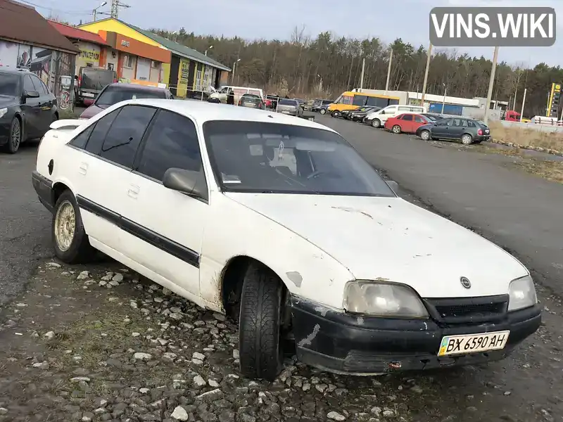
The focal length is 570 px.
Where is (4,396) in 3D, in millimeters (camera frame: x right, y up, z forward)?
(-1415, -948, 2926)

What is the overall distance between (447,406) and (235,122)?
240 centimetres

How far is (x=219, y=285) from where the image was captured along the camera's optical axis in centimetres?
349

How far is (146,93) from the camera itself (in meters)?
13.4

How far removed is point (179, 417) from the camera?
2.91 meters

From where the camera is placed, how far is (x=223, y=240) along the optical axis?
11.3 ft

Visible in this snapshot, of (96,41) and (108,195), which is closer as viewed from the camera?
(108,195)

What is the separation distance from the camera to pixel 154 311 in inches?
168

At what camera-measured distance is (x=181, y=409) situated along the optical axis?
117 inches

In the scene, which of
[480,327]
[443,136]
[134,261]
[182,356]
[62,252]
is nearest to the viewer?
[480,327]

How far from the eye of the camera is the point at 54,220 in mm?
5246

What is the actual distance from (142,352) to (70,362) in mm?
427

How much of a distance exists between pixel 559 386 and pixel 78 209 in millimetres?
3850

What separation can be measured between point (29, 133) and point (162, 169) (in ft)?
29.3

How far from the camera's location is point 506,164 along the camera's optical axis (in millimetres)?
21562

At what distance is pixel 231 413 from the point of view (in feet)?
9.81

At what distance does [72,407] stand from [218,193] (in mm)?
1474

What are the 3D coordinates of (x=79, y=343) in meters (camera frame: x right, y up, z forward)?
(-1.27, -0.83, 3.60)

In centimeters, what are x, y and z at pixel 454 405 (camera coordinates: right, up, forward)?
(101, -113, 332)

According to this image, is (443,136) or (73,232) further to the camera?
(443,136)

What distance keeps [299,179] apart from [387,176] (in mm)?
10658

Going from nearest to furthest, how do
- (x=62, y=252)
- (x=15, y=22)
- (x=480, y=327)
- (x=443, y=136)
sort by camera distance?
(x=480, y=327) < (x=62, y=252) < (x=15, y=22) < (x=443, y=136)

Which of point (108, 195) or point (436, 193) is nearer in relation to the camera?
point (108, 195)
